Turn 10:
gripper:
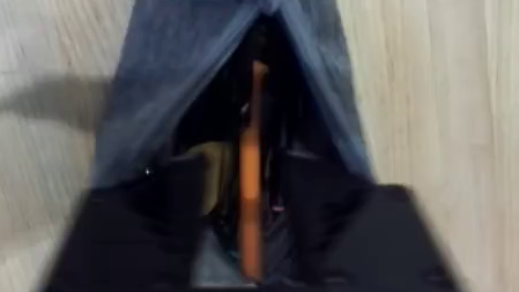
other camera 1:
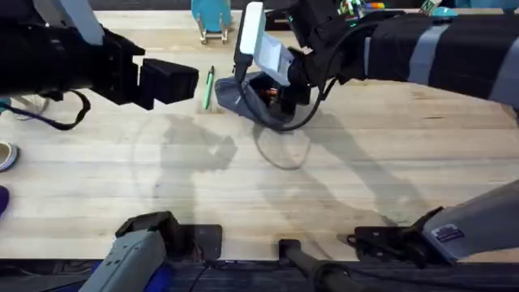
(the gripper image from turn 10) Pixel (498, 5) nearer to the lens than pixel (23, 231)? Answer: no
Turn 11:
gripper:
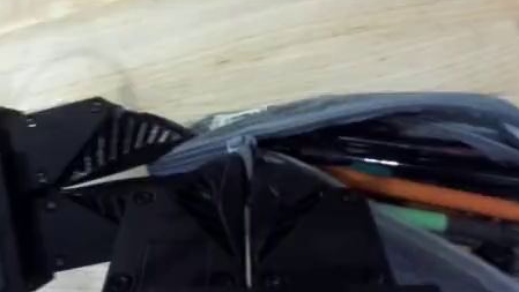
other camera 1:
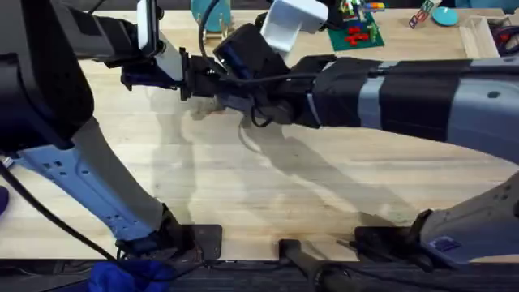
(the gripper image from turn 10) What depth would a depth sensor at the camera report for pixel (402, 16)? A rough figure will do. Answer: roughly 0.28 metres
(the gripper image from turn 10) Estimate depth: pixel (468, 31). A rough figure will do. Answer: roughly 0.29 metres
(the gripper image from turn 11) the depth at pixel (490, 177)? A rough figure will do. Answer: roughly 0.22 metres
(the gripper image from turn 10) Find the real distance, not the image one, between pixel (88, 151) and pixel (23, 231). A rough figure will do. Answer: roughly 0.06 metres
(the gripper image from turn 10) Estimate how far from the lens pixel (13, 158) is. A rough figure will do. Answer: roughly 0.22 metres
